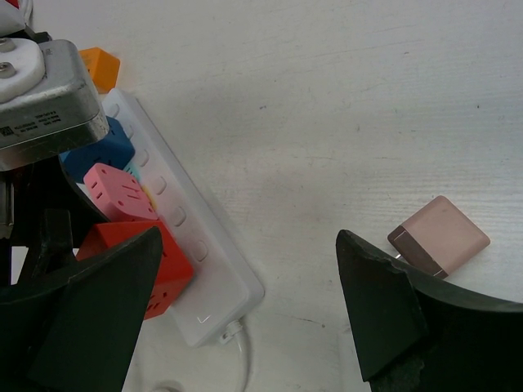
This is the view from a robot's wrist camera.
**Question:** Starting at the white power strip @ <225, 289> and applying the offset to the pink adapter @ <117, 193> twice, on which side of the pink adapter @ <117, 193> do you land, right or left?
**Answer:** Left.

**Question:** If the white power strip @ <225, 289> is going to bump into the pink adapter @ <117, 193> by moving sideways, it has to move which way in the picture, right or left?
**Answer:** Left.

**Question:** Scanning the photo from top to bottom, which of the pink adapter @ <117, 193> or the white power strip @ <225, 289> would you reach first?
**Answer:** The pink adapter.

